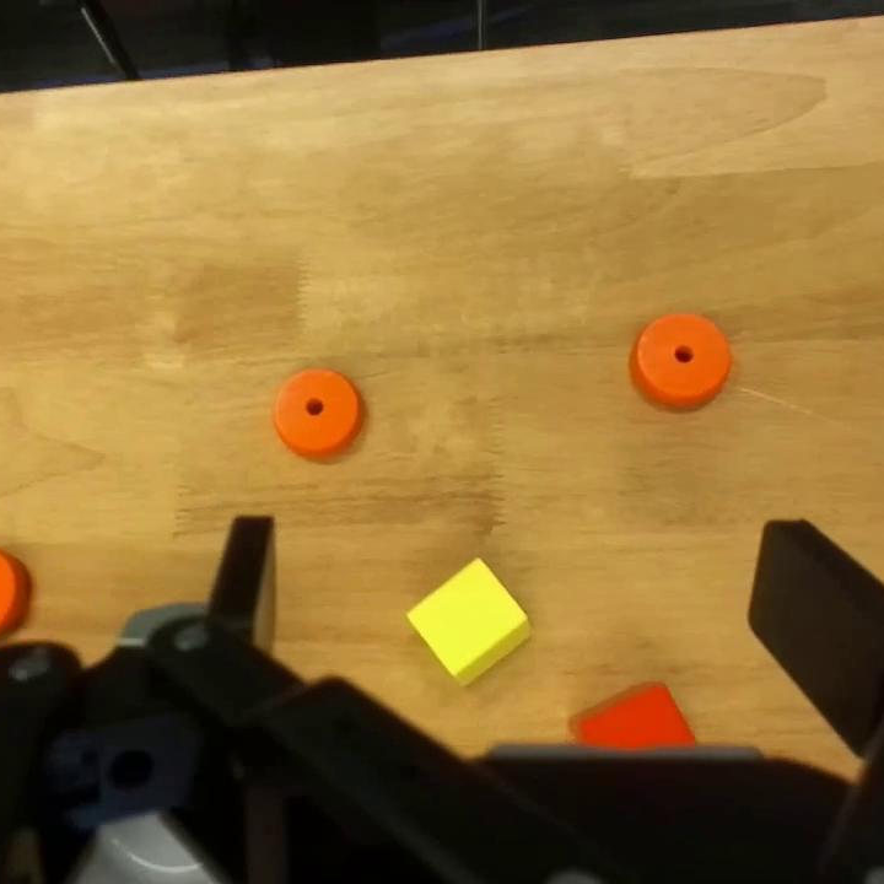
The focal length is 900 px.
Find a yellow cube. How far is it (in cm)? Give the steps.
Location: (469, 618)
Edge pixels: (433, 651), (508, 593)
Size in pixels = √((508 − 433)² + (651 − 593)²) = 95 px
Actual size ≈ 3.4 cm
Depth = focal length × actual size / size in pixels = 900 × 3.4 / 95 = 32.2 cm
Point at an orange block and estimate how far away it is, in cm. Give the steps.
Location: (632, 722)
Edge pixels: (572, 720), (681, 713)
Size in pixels = √((681 − 572)² + (720 − 713)²) = 109 px
Actual size ≈ 3.6 cm
Depth = focal length × actual size / size in pixels = 900 × 3.6 / 109 = 29.7 cm
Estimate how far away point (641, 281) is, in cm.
37.4
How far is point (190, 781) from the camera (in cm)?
11.3
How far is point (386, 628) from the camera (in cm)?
35.4
